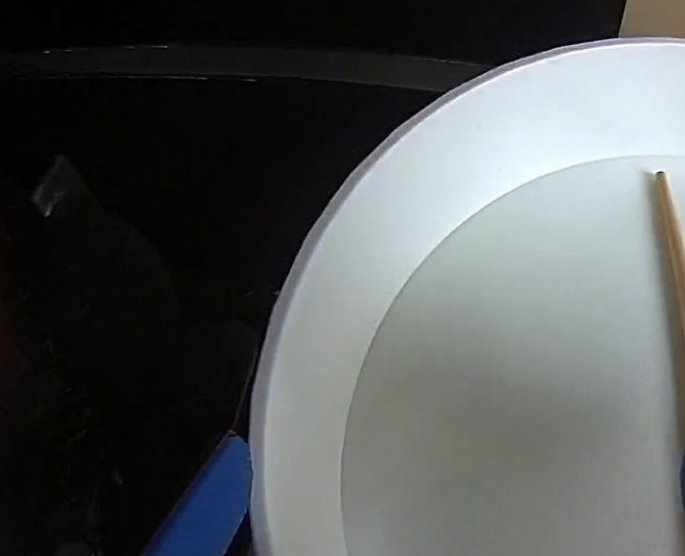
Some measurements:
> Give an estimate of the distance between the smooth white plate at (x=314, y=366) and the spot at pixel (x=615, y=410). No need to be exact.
Estimated: 98 millimeters.
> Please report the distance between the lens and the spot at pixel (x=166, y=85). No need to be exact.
I'd estimate 330 millimeters.
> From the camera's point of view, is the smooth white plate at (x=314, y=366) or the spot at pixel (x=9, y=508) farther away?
The more distant is the smooth white plate at (x=314, y=366).
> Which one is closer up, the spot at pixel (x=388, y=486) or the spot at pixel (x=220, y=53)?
The spot at pixel (x=388, y=486) is nearer the lens.
